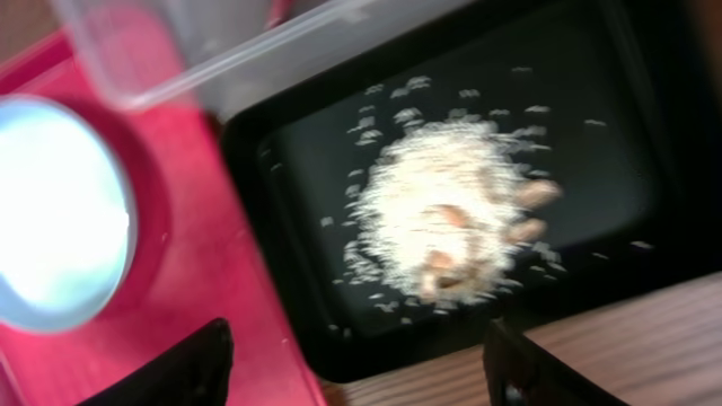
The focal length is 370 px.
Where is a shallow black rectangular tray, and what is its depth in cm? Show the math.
Pixel: (633, 168)
Edge pixels: (260, 241), (712, 101)
Span in pixels = √((712 - 260)² + (241 - 101)²) = 473 px
Actual span ≈ 26.7 cm
Distance from the camera = focal length · actual span / span in pixels = 370 · 26.7 / 473 = 20.9 cm
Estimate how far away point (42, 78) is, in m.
0.28
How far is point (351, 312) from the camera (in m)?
0.27
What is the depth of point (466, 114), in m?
0.24
